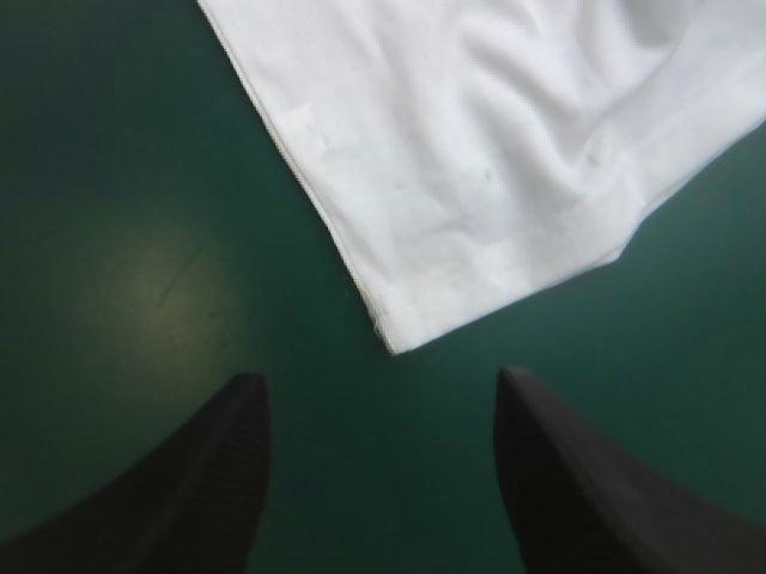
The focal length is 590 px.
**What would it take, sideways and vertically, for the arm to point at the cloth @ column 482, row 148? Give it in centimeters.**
3.8 right; 3.2 up

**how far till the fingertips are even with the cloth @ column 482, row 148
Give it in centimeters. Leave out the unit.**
11.8

